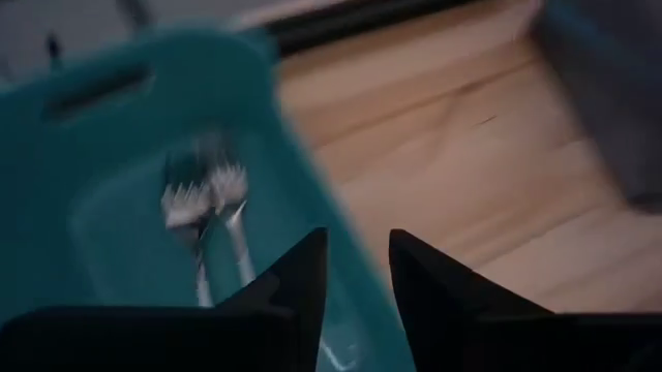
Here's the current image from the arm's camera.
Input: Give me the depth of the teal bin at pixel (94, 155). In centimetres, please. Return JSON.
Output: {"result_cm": 16.5}
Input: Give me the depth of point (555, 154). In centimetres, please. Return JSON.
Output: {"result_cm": 24.2}
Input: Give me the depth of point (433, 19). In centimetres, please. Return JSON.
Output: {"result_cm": 25.2}
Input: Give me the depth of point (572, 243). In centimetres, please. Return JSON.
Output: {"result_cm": 22.7}
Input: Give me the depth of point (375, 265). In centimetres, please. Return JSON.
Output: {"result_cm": 20.3}
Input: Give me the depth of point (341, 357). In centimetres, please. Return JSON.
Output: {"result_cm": 18.4}
